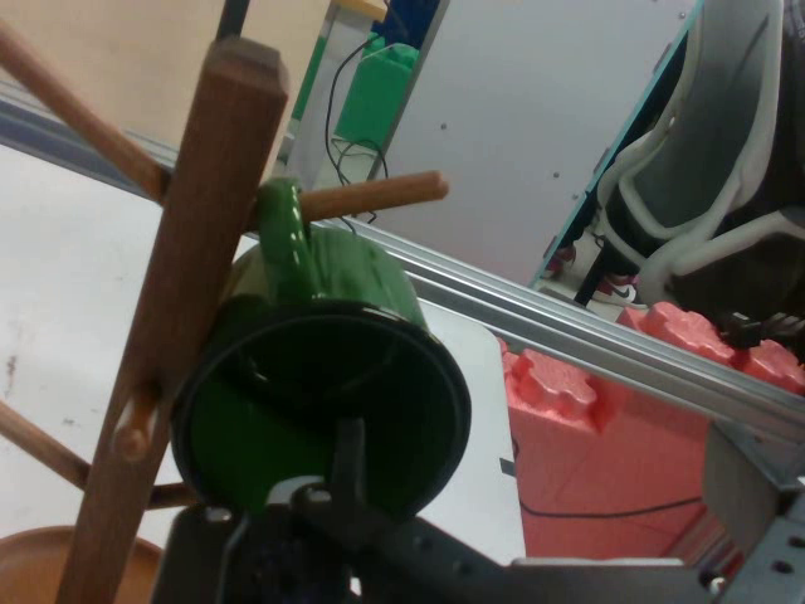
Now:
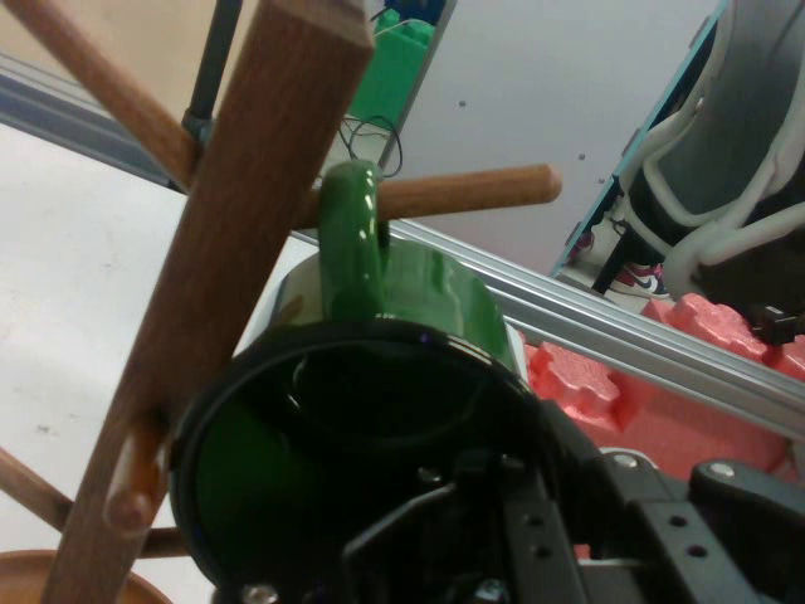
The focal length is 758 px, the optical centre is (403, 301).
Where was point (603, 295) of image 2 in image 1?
[583, 305]
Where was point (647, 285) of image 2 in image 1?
[625, 294]
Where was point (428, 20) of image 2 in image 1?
[412, 44]
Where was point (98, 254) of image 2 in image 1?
[110, 268]
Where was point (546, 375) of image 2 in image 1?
[527, 380]
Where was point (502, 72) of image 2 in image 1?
[479, 96]
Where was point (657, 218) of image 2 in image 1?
[632, 231]
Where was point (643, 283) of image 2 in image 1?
[621, 293]
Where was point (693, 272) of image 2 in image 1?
[666, 282]
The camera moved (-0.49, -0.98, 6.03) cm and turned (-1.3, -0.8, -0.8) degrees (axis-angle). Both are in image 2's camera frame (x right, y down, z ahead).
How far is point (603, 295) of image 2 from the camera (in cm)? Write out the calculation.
In image 1: (583, 305)
Lens distortion: small
Corrected for the turn = (583, 305) rotated by (1.3, 0.8, 0.8) degrees = (594, 290)
Disparity in x = 594 - 603 = -9 px, too small to triangulate
Depth by eye ~ 199.1 cm
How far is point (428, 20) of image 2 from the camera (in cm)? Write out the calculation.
In image 1: (412, 44)
Lens distortion: small
Corrected for the turn = (412, 44) rotated by (1.3, 0.8, 0.8) degrees = (426, 25)
Disparity in y = 25 - 20 = 5 px, too small to triangulate
Depth by eye ~ 271.9 cm
